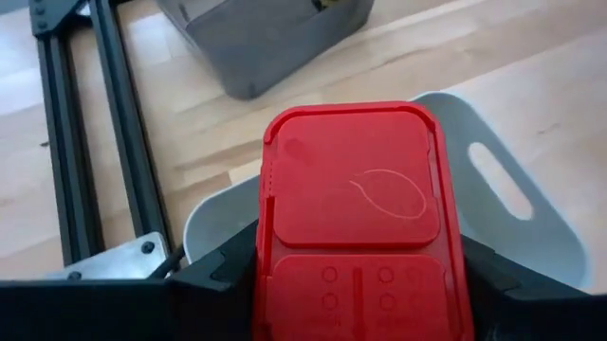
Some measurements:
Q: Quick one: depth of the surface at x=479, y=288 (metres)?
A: 0.065
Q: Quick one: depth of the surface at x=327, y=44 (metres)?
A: 0.308
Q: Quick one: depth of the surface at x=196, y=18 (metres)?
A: 0.332
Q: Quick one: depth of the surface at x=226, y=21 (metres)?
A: 0.330
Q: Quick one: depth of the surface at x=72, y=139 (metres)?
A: 0.277
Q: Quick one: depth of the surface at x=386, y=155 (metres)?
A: 0.073
